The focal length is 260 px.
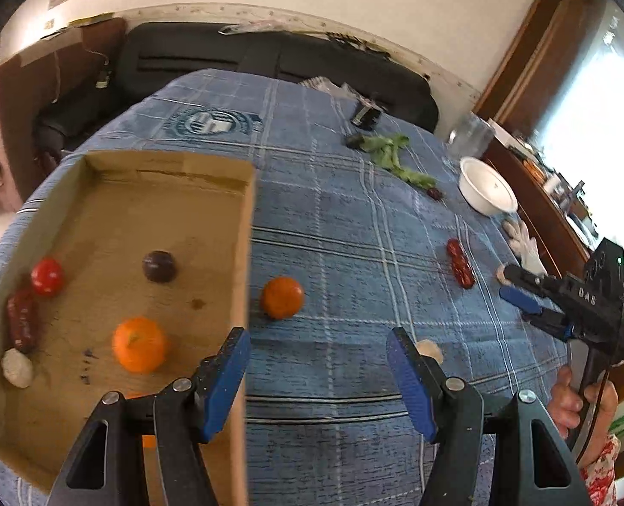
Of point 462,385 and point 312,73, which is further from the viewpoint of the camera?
point 312,73

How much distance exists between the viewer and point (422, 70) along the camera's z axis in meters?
1.168

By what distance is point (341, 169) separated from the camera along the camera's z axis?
35.5cm

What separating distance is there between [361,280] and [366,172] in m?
0.191

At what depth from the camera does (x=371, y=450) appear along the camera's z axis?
0.145 meters

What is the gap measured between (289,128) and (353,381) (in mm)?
378

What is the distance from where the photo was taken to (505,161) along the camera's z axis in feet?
2.780

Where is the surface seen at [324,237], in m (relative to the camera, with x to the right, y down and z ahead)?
(0.012, -0.016, 0.266)

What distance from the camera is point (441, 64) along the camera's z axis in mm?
1126

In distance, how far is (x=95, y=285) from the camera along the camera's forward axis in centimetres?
15.5

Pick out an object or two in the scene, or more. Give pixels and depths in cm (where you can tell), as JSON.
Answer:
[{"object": "red date", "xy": [22, 319]}, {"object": "dark plum", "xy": [160, 267], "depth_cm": 16.9}, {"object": "small pale fruit", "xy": [431, 351]}, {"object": "box", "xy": [166, 214], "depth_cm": 22.0}, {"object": "glove", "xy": [525, 242], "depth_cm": 41.8}, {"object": "white bowl", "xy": [487, 189], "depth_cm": 47.0}]

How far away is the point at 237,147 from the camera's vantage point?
0.322 meters

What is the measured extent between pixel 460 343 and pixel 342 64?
130.5cm

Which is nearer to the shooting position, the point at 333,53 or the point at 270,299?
the point at 270,299

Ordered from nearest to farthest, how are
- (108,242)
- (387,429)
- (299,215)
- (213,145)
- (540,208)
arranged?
(387,429) < (108,242) < (299,215) < (213,145) < (540,208)

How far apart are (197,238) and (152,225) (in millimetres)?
47

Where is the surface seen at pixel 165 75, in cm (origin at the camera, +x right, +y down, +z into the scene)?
(-75.6, -92.0, 96.6)

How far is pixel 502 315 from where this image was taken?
0.281 meters
